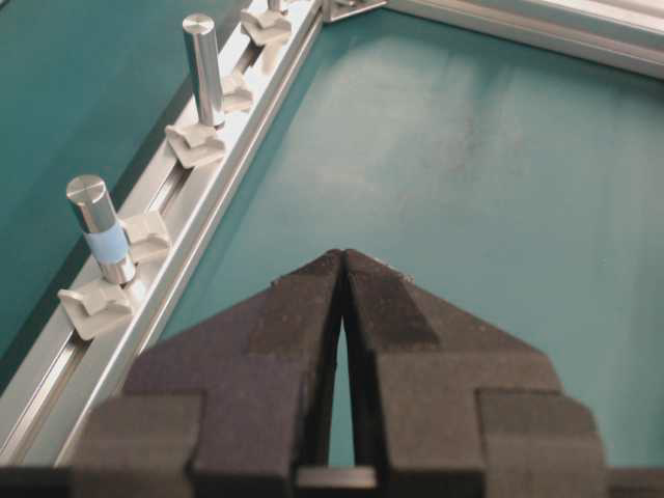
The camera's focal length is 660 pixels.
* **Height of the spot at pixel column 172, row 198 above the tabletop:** 0.018 metres.
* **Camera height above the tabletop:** 0.246 metres.
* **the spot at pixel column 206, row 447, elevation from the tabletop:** 0.188 metres.
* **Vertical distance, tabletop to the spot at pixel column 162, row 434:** 0.188 metres.
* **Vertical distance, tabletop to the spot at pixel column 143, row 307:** 0.026 metres.
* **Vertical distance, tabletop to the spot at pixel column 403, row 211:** 0.000 metres.
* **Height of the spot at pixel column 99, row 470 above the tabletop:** 0.188 metres.
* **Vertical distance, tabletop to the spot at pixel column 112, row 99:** 0.000 metres.
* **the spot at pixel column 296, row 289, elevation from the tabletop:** 0.163 metres.
